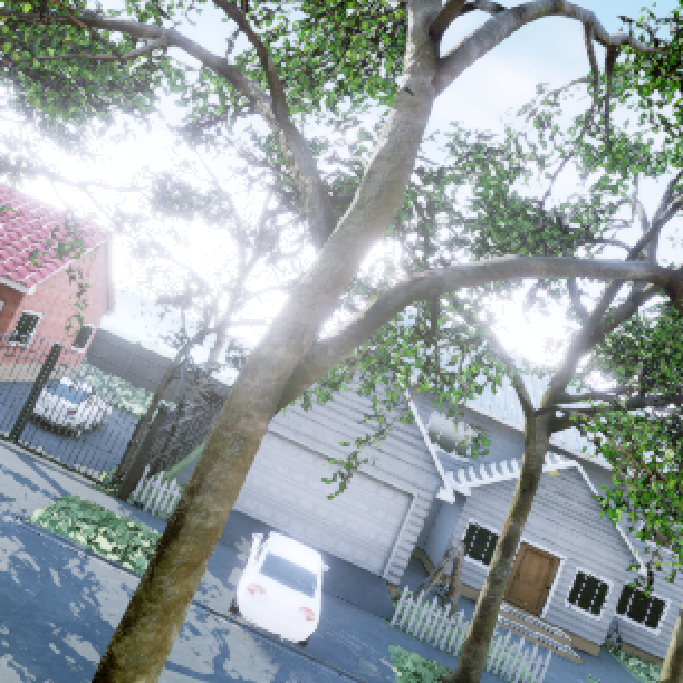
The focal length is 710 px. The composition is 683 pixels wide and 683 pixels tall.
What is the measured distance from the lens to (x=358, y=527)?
21.3 m

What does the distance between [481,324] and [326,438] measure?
1205cm

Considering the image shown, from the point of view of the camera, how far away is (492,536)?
2641 centimetres

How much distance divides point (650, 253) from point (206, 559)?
13829 mm

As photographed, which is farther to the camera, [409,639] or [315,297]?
[409,639]

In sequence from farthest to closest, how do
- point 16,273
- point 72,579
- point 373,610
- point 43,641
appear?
point 16,273, point 373,610, point 72,579, point 43,641

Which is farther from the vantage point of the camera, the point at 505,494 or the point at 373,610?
the point at 505,494

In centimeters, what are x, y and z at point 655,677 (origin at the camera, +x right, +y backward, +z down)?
(1094, -2763, 1169)

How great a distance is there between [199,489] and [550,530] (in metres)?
22.5

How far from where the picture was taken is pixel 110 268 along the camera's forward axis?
3168 centimetres

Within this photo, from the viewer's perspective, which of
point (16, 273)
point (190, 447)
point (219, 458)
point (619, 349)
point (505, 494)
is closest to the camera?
point (219, 458)

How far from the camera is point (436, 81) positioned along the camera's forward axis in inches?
266

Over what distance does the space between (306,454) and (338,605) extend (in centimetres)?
425

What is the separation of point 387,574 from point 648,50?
1534 cm

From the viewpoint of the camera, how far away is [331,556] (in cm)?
2080

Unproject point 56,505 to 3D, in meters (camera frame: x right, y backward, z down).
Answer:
(-6.56, -16.40, 3.70)

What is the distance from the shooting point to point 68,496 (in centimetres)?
1729

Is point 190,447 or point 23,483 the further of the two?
point 190,447

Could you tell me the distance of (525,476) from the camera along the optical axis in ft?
55.0

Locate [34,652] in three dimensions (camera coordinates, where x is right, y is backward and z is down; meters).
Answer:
(-4.37, -10.31, 4.34)

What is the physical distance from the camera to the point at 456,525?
26289mm

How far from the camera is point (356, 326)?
6631mm

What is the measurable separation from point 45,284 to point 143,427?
8534mm
